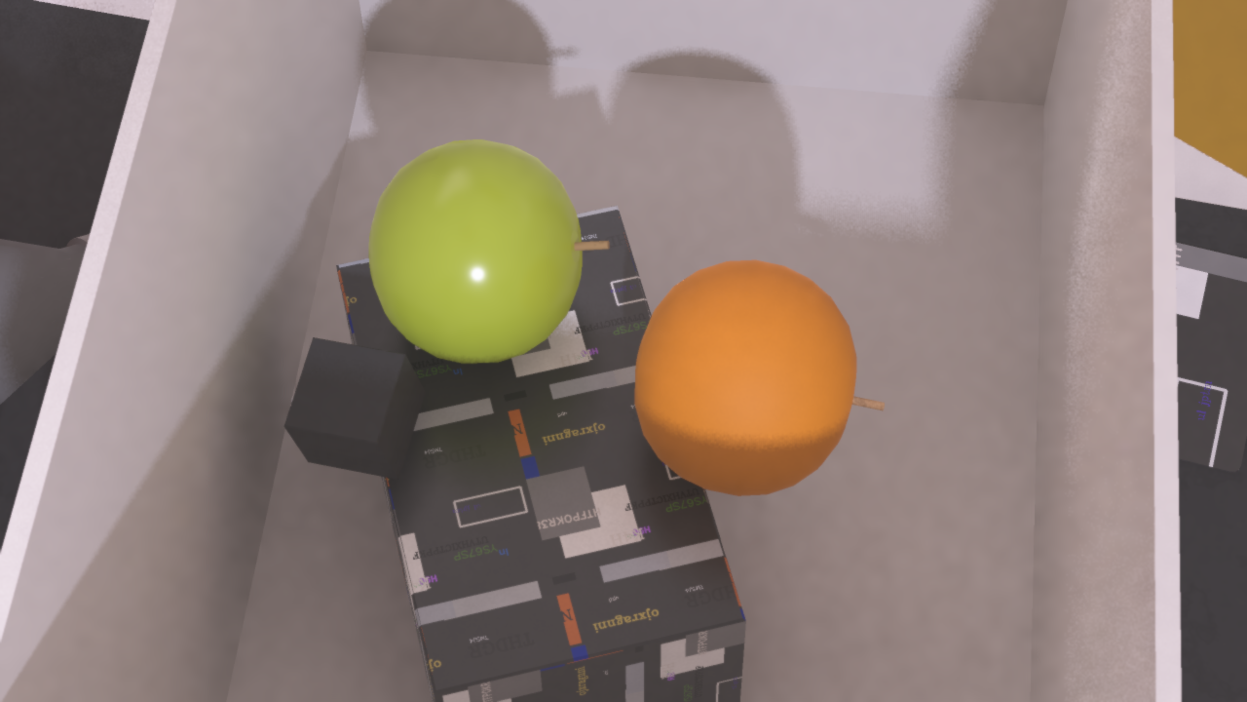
* **sensor-to-cube located at (355,408) distance:** 69 cm
* **the spot at pixel (1130,327) depth:** 60 cm
* **lens-to-box located at (555,514) distance:** 71 cm
* **the spot at pixel (850,238) z-depth:** 84 cm
* **the spot at pixel (1063,460)/the spot at pixel (661,0) closer to camera:** the spot at pixel (1063,460)
